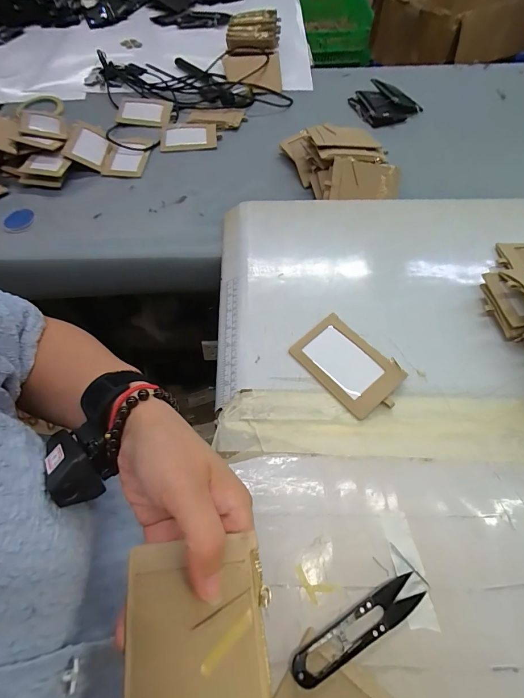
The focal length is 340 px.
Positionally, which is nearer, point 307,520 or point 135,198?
point 307,520

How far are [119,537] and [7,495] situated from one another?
0.471 feet

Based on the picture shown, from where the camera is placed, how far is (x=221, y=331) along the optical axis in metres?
0.436

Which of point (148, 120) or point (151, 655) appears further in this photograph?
point (148, 120)

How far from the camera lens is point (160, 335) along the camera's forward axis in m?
0.781

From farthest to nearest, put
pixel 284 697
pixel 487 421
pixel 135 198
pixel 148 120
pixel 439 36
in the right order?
pixel 439 36
pixel 148 120
pixel 135 198
pixel 487 421
pixel 284 697

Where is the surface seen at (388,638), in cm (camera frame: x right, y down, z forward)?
(10.0, 23.2, 28.5)

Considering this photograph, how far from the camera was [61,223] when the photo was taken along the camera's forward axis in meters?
0.542

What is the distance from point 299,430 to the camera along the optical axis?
1.181 feet

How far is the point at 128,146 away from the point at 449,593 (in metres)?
0.791

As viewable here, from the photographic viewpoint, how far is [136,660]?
0.173m

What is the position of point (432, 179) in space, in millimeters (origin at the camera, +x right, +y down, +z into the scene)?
(355, -358, 736)

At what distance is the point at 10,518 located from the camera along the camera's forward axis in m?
0.195

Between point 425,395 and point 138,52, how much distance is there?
1054 mm

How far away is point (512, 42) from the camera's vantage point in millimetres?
1340

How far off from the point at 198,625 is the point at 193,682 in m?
0.022

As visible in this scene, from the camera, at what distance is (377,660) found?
0.914 ft

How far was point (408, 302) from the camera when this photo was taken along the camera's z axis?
1.441 feet

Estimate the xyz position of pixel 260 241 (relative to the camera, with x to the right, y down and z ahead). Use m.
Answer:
(-0.003, -0.156, 0.491)

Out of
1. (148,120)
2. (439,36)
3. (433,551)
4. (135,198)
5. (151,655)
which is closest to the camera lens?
(151,655)

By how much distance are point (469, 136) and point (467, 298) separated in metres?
0.539

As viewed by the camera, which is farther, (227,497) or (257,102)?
(257,102)

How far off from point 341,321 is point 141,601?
1.062 ft
